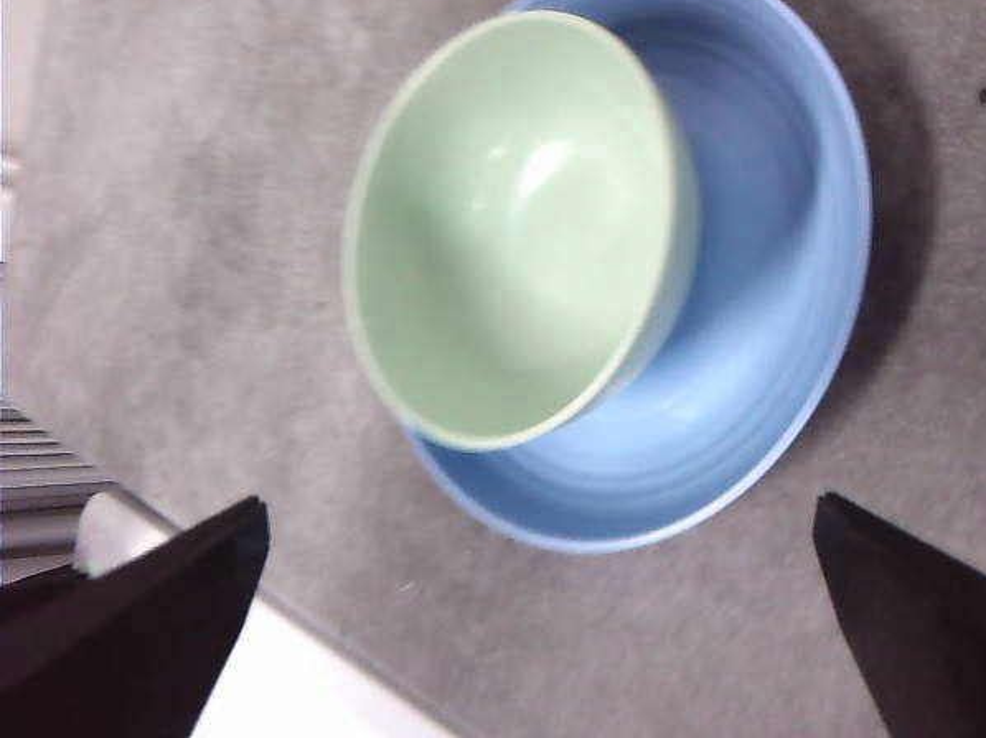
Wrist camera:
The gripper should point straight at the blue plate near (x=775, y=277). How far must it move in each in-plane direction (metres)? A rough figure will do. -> right by 0.07; up by 0.01
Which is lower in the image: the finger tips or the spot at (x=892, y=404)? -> the finger tips
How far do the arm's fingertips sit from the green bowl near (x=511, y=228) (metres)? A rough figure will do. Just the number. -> 0.19
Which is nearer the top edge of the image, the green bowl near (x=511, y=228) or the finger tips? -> the green bowl near (x=511, y=228)
